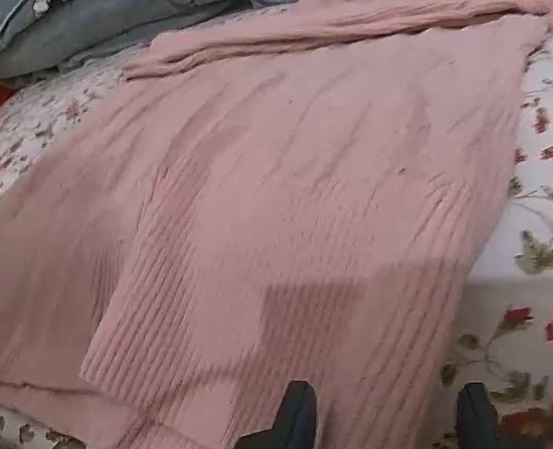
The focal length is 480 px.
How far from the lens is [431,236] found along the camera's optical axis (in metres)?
0.143

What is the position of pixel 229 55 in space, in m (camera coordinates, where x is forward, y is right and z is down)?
(0.373, -0.043, -0.136)

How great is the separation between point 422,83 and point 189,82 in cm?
18.7

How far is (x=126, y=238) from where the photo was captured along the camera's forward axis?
0.213 meters

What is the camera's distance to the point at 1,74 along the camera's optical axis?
849 mm

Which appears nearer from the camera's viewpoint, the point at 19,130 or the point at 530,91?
the point at 530,91

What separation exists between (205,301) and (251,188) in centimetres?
5.1

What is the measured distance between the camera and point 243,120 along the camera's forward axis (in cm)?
23.9

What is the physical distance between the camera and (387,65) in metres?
0.247

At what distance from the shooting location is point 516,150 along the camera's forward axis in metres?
0.158

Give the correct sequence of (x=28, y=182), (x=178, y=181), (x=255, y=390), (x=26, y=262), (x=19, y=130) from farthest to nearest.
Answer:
1. (x=19, y=130)
2. (x=28, y=182)
3. (x=26, y=262)
4. (x=178, y=181)
5. (x=255, y=390)

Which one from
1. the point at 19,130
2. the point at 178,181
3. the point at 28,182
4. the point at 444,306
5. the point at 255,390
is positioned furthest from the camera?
the point at 19,130

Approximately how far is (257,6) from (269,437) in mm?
666

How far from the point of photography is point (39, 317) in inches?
8.52

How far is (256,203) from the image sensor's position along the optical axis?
190 millimetres

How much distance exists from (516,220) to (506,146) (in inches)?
1.43

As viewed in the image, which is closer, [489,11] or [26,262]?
[26,262]

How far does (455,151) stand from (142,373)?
0.141 metres

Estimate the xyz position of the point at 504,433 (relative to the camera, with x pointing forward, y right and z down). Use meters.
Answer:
(0.081, 0.044, 0.042)

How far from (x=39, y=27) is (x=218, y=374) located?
0.820 meters

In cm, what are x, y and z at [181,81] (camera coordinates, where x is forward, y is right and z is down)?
(35.1, -7.6, -10.8)

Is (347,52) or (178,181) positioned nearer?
(178,181)

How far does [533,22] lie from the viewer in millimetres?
235
